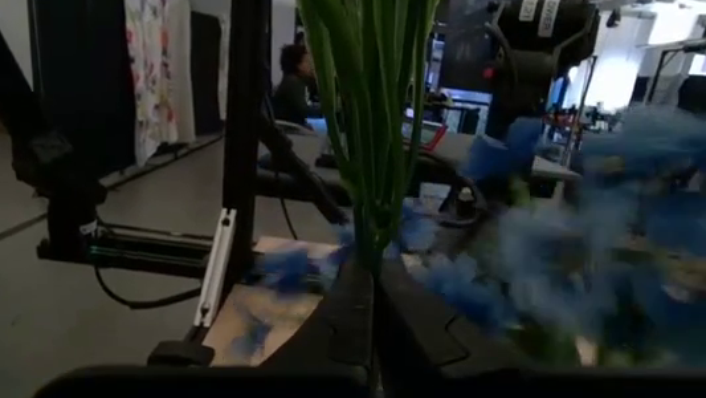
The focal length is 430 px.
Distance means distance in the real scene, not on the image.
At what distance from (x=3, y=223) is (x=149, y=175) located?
4.478 ft

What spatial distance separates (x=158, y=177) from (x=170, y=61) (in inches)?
44.42

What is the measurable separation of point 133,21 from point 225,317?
3.669 metres

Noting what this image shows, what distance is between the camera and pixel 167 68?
395.5 centimetres

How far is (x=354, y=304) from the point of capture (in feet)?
0.258

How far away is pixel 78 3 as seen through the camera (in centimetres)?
282.6

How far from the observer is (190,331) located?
0.467 m

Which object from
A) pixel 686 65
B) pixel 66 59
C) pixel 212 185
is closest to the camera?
pixel 66 59

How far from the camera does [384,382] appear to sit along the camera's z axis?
0.291 ft

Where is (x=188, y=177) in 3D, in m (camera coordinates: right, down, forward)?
(-1.499, -0.198, 3.848)

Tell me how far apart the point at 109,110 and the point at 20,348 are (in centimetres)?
217.8

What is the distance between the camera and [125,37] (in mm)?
3320

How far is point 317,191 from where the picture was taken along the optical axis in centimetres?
54.8

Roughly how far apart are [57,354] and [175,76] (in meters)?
3.155

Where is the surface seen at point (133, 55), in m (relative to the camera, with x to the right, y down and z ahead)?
(-1.804, -1.178, 3.434)

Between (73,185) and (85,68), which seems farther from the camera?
(85,68)

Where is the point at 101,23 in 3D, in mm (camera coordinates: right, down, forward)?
(-1841, -1283, 3046)

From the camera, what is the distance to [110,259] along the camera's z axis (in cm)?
58.7

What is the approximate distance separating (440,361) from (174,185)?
3.865 meters

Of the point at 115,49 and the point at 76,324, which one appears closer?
the point at 76,324

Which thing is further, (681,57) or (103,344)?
(681,57)

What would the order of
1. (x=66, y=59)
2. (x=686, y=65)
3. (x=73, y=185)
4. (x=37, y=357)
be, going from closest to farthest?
(x=73, y=185) → (x=37, y=357) → (x=66, y=59) → (x=686, y=65)

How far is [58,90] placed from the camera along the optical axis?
274.1cm
